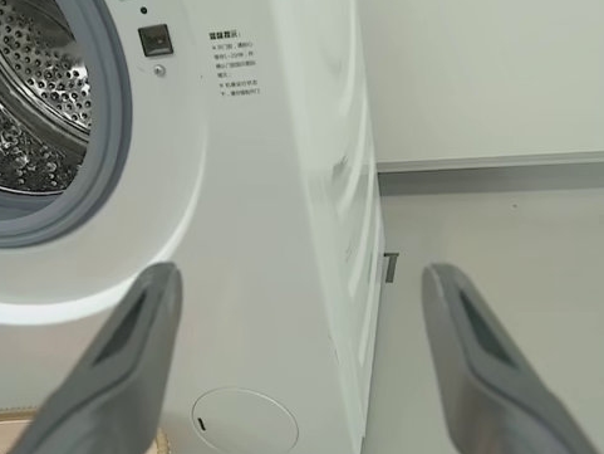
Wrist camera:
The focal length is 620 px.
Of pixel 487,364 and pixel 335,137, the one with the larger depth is pixel 335,137.
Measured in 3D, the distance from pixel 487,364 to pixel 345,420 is 53 cm.
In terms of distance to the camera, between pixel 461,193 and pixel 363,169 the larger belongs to pixel 461,193.
